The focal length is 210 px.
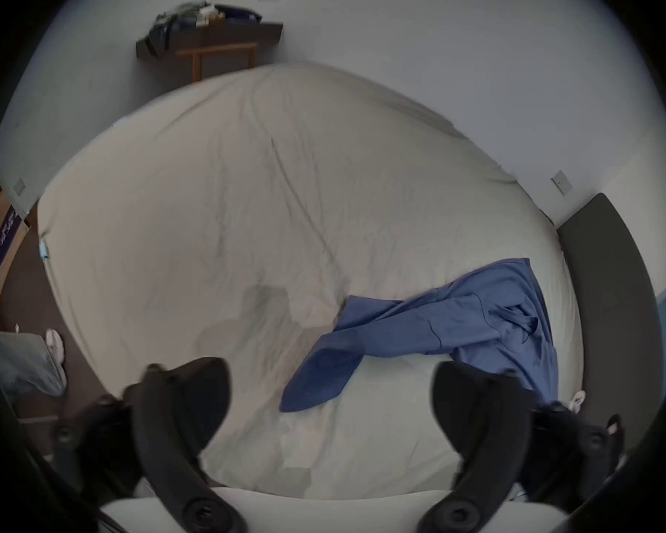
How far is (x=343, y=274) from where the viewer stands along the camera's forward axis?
24.7cm

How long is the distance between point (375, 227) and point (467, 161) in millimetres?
662

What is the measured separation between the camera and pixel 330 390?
0.183 meters

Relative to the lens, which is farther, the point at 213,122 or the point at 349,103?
the point at 349,103

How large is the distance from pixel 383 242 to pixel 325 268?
0.330ft

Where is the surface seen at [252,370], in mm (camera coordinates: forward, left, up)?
(173, 76, -98)

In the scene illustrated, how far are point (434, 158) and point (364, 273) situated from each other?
47.6 cm

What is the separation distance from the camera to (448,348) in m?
0.233

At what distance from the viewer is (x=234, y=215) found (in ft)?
0.754

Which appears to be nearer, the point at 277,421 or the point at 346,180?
the point at 277,421

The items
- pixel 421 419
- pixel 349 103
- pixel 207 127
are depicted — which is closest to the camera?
pixel 421 419

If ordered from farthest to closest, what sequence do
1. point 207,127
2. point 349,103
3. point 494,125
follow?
point 494,125, point 349,103, point 207,127

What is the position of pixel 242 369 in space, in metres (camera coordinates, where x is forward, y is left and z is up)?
(0.170, 0.085, -0.097)

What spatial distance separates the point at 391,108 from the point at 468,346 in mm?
757

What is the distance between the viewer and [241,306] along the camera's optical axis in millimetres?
194

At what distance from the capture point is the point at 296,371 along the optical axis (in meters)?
0.181

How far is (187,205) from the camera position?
21.3cm

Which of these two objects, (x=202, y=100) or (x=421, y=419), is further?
(x=202, y=100)

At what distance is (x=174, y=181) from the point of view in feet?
0.710

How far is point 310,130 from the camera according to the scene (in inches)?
13.95

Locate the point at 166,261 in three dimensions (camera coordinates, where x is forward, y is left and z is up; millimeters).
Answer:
(180, 181, 4)

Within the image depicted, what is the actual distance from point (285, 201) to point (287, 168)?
0.067m

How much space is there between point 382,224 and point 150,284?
1.025 feet
